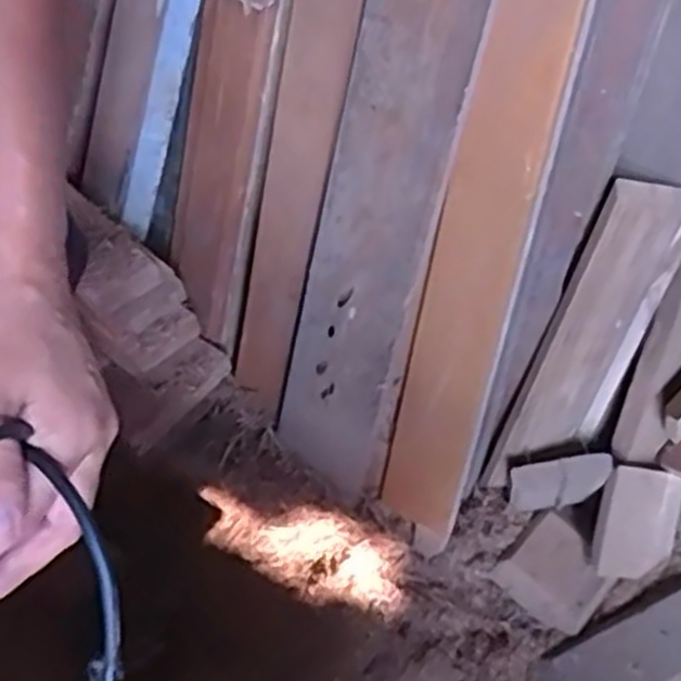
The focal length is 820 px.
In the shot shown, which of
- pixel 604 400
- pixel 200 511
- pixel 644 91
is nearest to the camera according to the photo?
pixel 644 91

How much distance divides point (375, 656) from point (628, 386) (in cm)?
47.9

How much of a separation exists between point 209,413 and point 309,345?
0.230m

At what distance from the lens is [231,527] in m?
1.199

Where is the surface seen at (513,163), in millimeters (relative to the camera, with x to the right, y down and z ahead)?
(189, -193, 870)

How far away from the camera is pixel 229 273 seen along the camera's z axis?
3.999 feet

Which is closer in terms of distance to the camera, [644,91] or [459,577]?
[644,91]

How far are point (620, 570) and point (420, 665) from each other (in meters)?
0.293

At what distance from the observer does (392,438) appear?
113.6 cm

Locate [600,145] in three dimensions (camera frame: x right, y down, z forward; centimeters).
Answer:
(30.2, -22.6, 91.5)

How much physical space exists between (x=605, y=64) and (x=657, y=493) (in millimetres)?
611

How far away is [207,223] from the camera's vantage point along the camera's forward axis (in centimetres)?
122.5

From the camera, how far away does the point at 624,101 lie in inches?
34.71

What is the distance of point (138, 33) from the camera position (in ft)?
3.951

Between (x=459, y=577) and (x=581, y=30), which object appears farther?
(x=459, y=577)

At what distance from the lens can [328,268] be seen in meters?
1.019

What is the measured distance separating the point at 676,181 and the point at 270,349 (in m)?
0.578

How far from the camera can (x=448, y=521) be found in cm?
111.2

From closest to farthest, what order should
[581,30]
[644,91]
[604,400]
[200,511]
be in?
[581,30] → [644,91] → [604,400] → [200,511]

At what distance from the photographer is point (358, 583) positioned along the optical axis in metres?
1.152

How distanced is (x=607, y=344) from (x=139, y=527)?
678 millimetres

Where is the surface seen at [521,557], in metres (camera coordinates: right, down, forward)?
(0.250, 0.296, 1.148)

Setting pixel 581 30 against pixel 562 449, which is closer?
pixel 581 30
